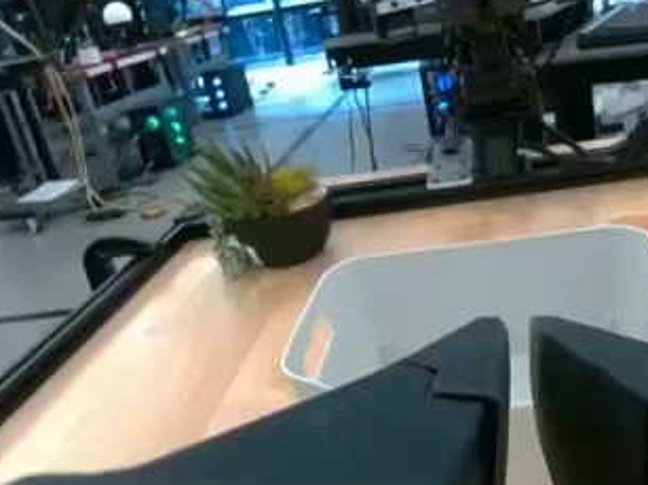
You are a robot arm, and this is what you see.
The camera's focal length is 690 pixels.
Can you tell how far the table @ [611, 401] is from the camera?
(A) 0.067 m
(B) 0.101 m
(A)
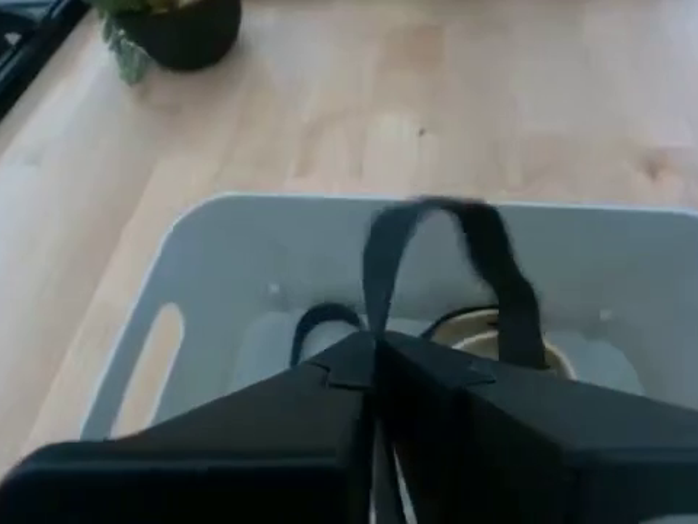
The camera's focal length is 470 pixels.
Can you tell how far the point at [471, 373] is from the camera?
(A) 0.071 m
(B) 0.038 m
(A)
